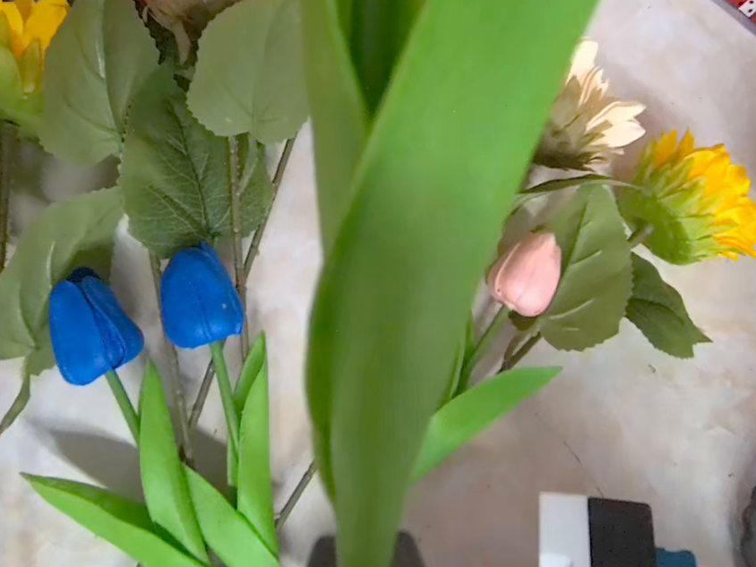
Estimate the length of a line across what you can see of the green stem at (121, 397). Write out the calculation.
Real size ≈ 2.8 cm
Edge pixels: (110, 371), (138, 434)
Apparent size = sqrt((138 - 110)^2 + (434 - 371)^2) = 69 px
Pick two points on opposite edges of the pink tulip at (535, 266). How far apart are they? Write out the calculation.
Real size ≈ 4.3 cm
Edge pixels: (506, 306), (556, 239)
Apparent size = sqrt((556 - 506)^2 + (306 - 239)^2) = 84 px
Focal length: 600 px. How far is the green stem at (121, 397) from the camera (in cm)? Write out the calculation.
Distance = focal length * real size / apparent size = 600 * 2.8 / 69 = 24.3 cm
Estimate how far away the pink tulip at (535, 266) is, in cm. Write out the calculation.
Distance = focal length * real size / apparent size = 600 * 4.3 / 84 = 30.7 cm
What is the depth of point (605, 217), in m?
0.337
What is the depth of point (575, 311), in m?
0.323
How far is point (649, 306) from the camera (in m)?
0.346
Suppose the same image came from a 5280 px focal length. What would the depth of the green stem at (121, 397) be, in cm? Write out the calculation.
Distance = focal length * real size / apparent size = 5280 * 2.8 / 69 = 214.3 cm
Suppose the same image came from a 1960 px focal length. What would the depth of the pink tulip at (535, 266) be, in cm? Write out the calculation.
Distance = focal length * real size / apparent size = 1960 * 4.3 / 84 = 100.3 cm
